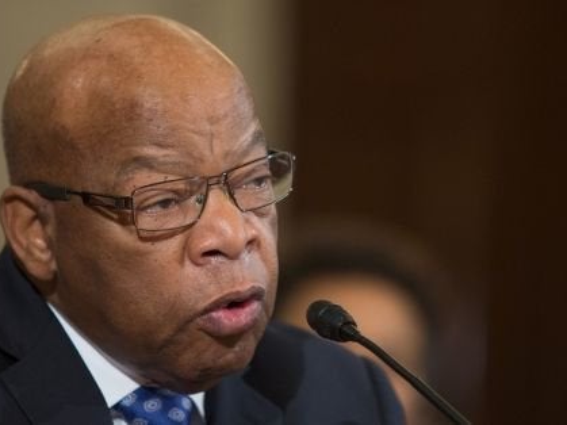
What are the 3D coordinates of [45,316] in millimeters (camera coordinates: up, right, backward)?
(-150, -344, -4317)

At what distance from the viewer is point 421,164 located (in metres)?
9.80

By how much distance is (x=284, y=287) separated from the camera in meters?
7.77

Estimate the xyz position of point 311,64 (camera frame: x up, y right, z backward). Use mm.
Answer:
(487, 93, -9822)

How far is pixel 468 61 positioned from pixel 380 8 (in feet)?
1.13

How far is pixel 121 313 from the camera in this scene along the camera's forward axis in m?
4.04

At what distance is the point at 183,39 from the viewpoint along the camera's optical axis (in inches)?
163

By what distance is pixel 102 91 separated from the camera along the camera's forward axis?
3988mm

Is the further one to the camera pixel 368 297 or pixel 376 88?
pixel 376 88

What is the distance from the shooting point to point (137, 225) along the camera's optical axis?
13.0 feet

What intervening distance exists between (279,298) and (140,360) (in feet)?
11.8

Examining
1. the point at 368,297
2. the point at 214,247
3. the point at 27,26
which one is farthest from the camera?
the point at 27,26

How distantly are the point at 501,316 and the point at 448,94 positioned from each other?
0.76 metres

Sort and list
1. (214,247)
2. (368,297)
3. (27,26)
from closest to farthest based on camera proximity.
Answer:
(214,247) → (368,297) → (27,26)

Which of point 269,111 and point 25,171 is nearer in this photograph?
point 25,171

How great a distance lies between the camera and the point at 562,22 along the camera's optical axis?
967cm

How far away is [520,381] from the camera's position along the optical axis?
9.84 m

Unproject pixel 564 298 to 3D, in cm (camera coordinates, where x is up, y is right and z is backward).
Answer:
(-28, 92, -983)

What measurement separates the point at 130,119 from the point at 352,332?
407 millimetres

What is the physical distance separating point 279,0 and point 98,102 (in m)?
5.87

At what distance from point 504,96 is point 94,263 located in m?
5.74

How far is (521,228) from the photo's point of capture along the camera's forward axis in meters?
9.83

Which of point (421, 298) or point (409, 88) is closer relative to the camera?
point (421, 298)
